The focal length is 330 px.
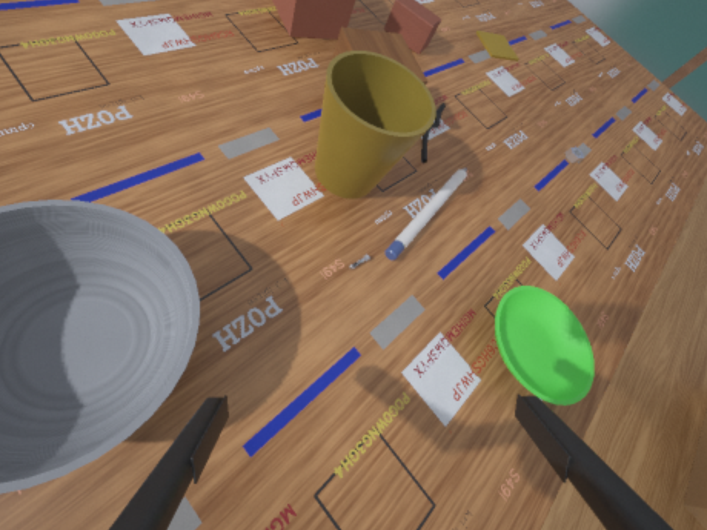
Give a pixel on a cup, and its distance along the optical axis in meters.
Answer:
(380, 105), 0.241 meters

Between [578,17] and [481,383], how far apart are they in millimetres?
718

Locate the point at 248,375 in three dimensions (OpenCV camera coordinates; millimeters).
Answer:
(-59, 61, 182)

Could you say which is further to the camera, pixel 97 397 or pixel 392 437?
pixel 392 437

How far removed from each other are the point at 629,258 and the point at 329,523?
36.7 cm

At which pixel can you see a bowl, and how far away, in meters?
(59, 338), 0.156 meters

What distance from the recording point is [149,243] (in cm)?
16.0

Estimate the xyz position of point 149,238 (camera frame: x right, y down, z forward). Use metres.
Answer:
(-0.100, -0.013, 0.158)

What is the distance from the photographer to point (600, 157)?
41.4 centimetres

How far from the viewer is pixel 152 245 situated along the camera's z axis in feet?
0.53

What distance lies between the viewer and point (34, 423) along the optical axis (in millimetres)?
137

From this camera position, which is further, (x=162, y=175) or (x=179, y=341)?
(x=162, y=175)

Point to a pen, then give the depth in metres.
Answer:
[424,215], 0.262 metres

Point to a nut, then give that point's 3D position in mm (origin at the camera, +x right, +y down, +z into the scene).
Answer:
(574, 155), at (248, -123, 381)

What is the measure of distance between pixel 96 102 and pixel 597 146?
52.3 cm

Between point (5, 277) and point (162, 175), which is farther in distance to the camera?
point (162, 175)

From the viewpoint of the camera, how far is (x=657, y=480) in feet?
4.56

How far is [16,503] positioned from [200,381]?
8.0 centimetres

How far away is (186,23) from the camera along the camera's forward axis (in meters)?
0.28

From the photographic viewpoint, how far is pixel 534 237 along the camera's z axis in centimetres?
31.0

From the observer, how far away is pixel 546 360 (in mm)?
250
